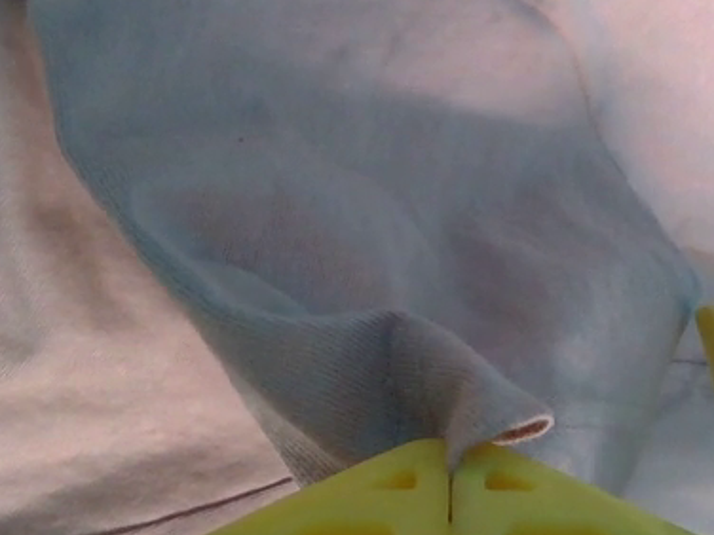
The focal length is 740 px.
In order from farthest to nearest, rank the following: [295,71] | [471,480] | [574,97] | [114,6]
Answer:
1. [574,97]
2. [295,71]
3. [114,6]
4. [471,480]

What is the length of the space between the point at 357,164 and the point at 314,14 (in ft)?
0.129

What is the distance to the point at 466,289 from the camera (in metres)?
0.205

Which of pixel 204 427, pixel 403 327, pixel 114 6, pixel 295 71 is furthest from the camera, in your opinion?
pixel 204 427

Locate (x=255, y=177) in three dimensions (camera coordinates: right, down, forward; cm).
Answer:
(-2.3, -2.1, 17.5)

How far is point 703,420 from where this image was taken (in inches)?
13.05

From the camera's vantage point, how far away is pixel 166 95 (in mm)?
166

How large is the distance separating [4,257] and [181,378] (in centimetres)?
5.3

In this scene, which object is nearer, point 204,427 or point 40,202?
point 40,202

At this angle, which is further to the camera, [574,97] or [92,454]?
[574,97]

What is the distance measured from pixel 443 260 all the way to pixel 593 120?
8.2cm

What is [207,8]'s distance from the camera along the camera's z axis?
167 mm

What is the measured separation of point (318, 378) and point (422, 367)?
0.82 inches

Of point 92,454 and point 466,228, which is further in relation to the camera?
point 466,228

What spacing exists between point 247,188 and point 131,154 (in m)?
0.026

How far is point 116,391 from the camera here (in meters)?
0.190

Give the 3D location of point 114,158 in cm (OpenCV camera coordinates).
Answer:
(-5.1, -2.3, 16.1)

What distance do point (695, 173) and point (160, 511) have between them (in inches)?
9.13

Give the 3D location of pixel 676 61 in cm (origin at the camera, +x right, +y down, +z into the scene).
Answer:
(12.1, -7.8, 26.4)

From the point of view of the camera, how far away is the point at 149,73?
0.535 ft

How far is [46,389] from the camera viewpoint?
0.180 m

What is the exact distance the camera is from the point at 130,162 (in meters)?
0.163

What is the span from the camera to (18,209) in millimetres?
164
